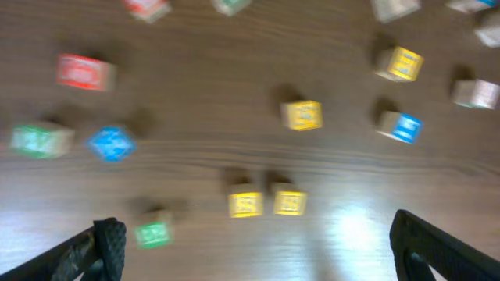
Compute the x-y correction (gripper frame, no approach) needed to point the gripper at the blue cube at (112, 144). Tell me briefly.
It's 14.7 cm to the left and 4.9 cm down.
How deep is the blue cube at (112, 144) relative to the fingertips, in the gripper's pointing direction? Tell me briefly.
16.9 cm more.
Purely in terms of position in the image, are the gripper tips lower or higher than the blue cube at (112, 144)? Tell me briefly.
The gripper tips are lower in the image.
